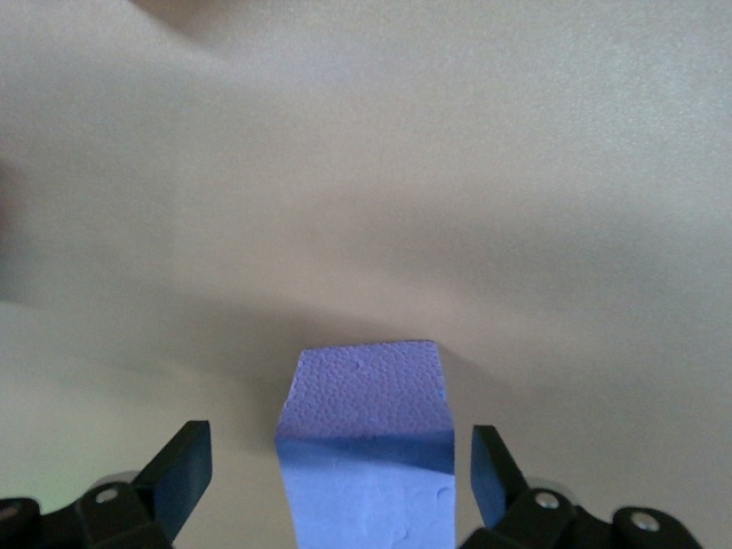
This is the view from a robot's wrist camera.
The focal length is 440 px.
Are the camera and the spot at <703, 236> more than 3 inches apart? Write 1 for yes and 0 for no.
1

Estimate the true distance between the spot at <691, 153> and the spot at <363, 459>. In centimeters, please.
Looks like 16.0 centimeters.

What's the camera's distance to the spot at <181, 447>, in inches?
Roughly 5.1 inches.

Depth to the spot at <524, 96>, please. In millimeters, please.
Roughly 156 millimeters from the viewpoint.

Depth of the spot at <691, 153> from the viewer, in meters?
I'd estimate 0.161 meters.

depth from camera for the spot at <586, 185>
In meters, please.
0.167 meters, roughly.

